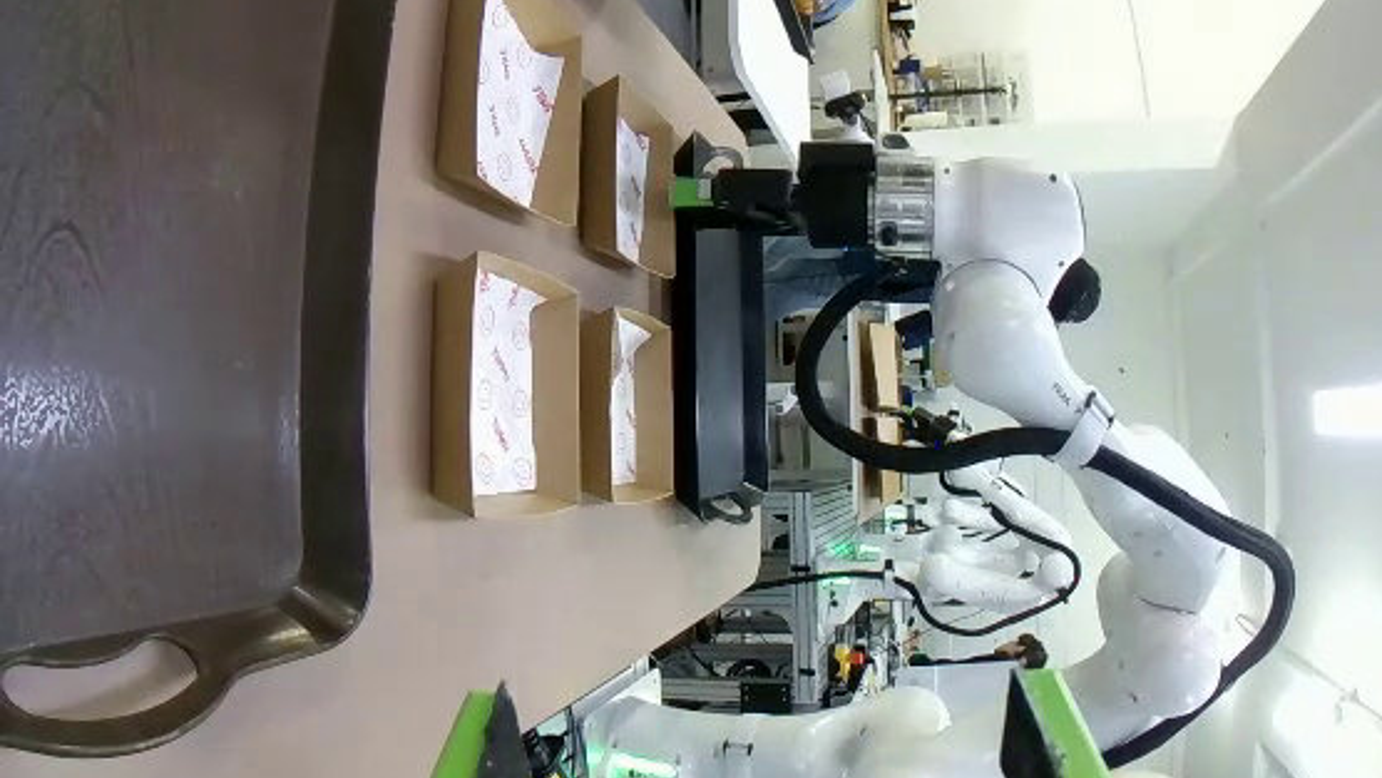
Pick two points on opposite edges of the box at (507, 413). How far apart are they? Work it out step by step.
Real size ≈ 15.7 cm
Opposite edges: (507, 259), (507, 515)
Size in the image = 515 - 259 = 256 px
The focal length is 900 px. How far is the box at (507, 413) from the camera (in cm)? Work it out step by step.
Distance from the camera = focal length × real size / size in the image = 900 × 15.7 / 256 = 55.2 cm
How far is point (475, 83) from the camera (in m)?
0.468
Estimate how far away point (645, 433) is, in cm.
77.0
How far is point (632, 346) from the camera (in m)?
0.748
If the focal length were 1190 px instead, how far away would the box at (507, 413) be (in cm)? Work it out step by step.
Distance from the camera = focal length × real size / size in the image = 1190 × 15.7 / 256 = 73.0 cm
